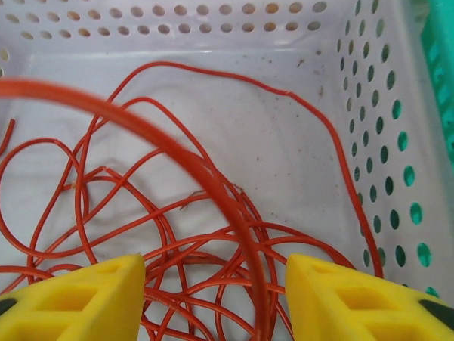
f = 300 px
Query: In 3D, how far are the fingertips from the white basket seen at [295, 34]? Round it.
Result: 17cm
Query: Tell me whether the jaws would still fall short of the teal basket seen at [437, 34] once pushed 8cm along their axis. Return a boolean.
Result: false
Query: Horizontal and vertical move so the jaws point at the teal basket seen at [437, 34]? Round it.
Result: 8cm right, then 7cm up
